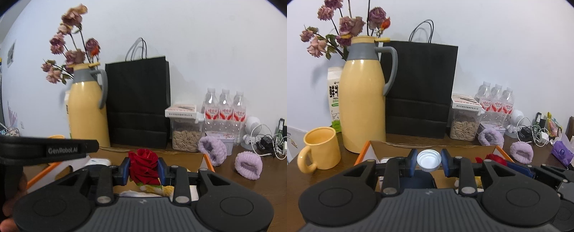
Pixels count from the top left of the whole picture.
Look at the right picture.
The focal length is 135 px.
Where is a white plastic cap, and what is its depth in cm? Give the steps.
Pixel: (429, 160)
Edge pixels: (426, 149), (433, 171)
Size in pixels = √((433 - 426)² + (171 - 149)²) = 23 px
Real size ≈ 2.4 cm
Depth = focal length · real size / size in pixels = 135 · 2.4 / 23 = 14.1 cm
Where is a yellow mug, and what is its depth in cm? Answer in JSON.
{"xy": [321, 148], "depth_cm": 22.1}
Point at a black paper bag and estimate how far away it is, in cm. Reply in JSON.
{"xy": [420, 89], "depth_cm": 43.2}
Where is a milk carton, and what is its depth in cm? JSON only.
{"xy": [334, 96], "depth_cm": 35.9}
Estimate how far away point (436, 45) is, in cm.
38.0
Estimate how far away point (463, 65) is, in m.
0.508
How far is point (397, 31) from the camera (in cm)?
44.4
